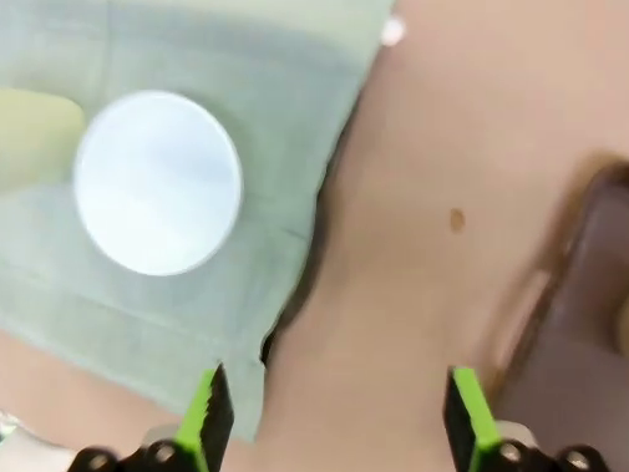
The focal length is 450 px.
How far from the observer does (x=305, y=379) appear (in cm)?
34.6

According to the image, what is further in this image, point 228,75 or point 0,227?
point 0,227

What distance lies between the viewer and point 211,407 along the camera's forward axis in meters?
0.12

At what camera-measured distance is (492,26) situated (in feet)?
0.89

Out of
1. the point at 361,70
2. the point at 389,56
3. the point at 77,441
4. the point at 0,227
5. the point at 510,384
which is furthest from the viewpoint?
the point at 77,441

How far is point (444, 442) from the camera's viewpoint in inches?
13.55

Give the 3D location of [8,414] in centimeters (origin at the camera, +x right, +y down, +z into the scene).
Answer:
(-36.1, 20.2, 41.4)

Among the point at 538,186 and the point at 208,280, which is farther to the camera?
the point at 208,280

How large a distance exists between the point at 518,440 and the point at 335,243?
0.23 m

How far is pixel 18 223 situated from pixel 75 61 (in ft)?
0.49

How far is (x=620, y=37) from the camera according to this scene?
257mm

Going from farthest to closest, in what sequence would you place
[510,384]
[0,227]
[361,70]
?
[0,227] > [510,384] > [361,70]

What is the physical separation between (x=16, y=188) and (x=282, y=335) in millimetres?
223

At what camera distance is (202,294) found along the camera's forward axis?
0.33 metres

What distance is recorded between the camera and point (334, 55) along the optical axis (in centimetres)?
26.5

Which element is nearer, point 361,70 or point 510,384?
point 361,70

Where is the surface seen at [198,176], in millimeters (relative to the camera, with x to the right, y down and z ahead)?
(-69, -36, 263)

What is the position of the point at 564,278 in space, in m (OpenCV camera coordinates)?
(0.184, 0.030, 0.297)

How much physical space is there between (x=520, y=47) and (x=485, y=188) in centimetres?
10.4

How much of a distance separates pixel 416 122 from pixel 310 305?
15.1cm

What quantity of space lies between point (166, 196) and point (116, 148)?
0.151ft

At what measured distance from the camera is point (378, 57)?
0.945 feet

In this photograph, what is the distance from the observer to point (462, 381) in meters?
0.12
